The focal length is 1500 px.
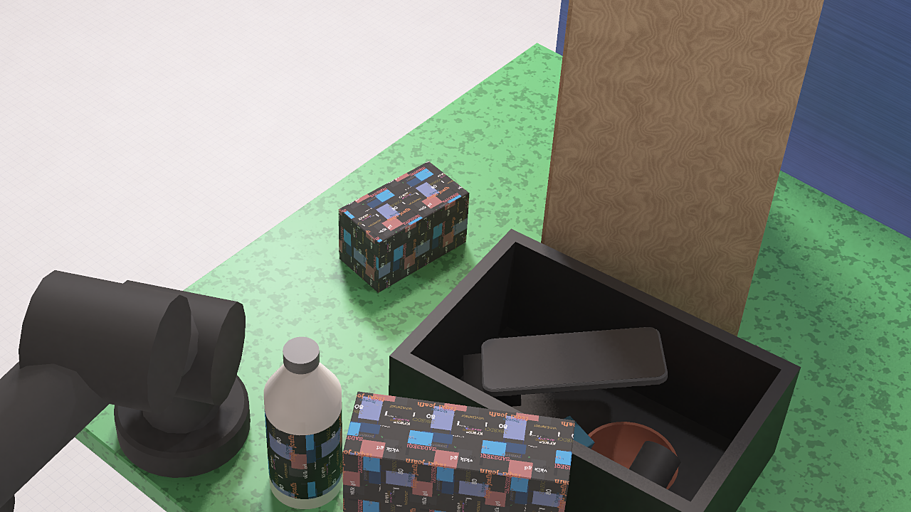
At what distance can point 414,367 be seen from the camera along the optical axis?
4.256 ft

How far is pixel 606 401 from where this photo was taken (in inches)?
56.42

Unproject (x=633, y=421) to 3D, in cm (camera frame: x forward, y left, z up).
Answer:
(141.7, -16.8, -15.6)

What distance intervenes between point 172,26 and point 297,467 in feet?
6.34

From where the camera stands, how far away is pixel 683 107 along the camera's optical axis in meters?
1.31

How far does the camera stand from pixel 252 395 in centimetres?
142.3

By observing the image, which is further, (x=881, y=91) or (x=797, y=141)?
(x=797, y=141)

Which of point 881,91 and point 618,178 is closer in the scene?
point 618,178

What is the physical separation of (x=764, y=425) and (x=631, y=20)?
1.187 feet

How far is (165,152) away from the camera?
109.28 inches

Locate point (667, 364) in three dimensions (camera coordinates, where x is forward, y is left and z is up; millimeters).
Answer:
(1395, -196, -101)

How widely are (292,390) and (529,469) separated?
0.23m

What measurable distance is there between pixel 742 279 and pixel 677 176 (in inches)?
5.67

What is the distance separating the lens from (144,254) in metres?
2.58

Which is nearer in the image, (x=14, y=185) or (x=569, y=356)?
(x=569, y=356)

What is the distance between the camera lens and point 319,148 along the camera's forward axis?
280.3cm

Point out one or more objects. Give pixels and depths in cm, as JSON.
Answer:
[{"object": "bottle", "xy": [304, 428], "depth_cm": 125.3}]

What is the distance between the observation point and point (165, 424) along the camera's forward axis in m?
1.33
